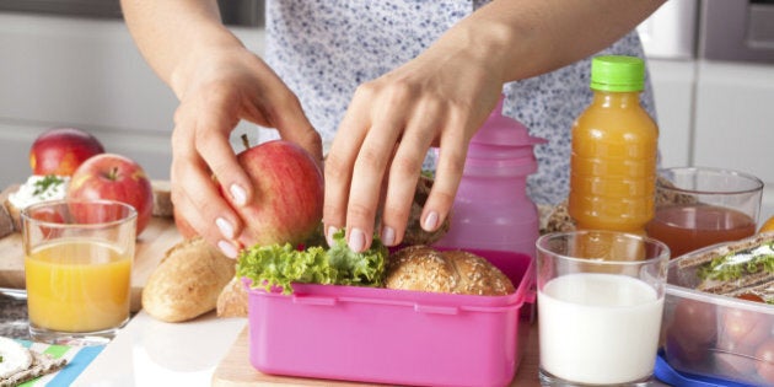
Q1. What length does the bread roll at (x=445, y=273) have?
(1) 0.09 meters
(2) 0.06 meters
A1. 1

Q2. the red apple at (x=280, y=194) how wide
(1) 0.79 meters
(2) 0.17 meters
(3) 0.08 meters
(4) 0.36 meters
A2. 3

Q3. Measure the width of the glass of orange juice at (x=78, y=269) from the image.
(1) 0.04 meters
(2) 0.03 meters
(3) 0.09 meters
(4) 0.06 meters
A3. 3

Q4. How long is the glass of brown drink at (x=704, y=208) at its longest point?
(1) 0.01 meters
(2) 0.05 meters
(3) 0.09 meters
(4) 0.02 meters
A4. 3

